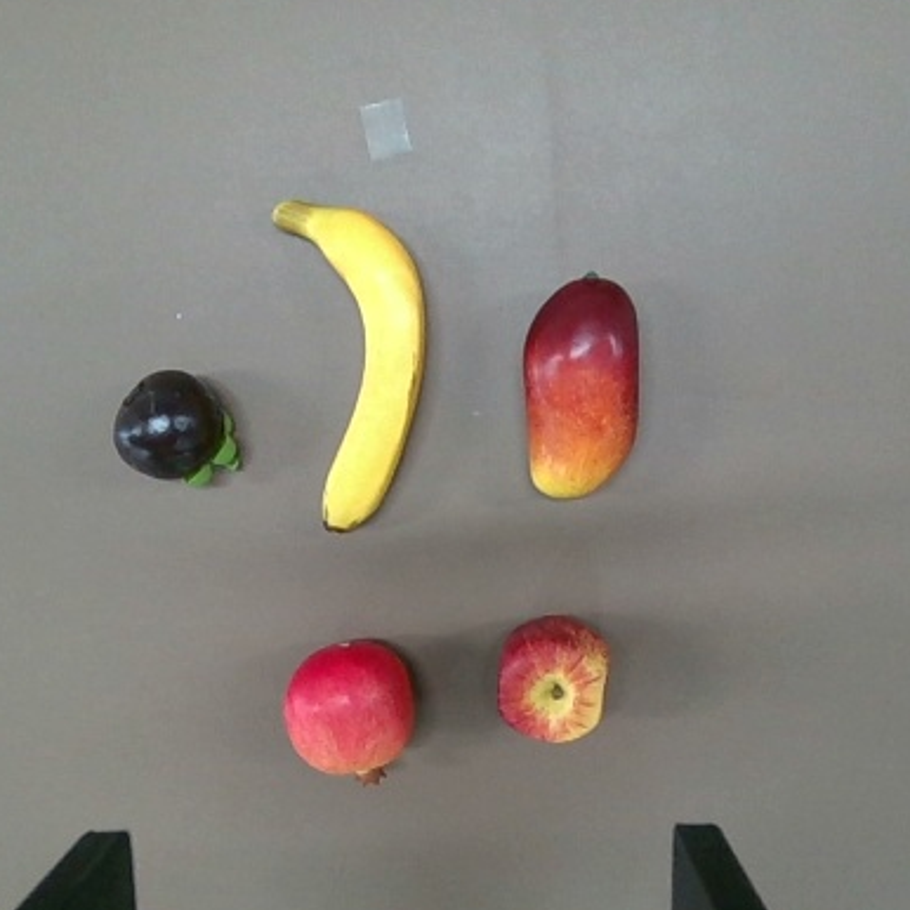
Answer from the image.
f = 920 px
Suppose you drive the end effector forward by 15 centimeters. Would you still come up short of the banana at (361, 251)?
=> yes
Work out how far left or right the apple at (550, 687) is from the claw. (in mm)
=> 57 millimeters to the right or so.
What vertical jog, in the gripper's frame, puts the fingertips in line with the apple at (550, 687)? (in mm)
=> In the end effector's frame, the vertical correction needed to align with the apple at (550, 687) is 72 millimeters down.
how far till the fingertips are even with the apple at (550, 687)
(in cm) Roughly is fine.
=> About 35 centimeters along the axis.
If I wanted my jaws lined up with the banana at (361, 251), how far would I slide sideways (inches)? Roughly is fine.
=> I'd say 2 inches to the left.
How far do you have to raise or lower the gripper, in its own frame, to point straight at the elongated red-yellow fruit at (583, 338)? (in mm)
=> It's 120 millimeters up in the gripper's frame.
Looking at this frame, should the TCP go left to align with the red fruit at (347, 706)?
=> yes
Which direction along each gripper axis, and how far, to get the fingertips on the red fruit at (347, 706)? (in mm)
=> The gripper should go 59 millimeters to the left, 85 millimeters down and 352 millimeters forward.
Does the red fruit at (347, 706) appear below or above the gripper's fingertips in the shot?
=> The red fruit at (347, 706) appears above the gripper's fingertips in the shot.
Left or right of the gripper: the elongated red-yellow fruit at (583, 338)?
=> Right.
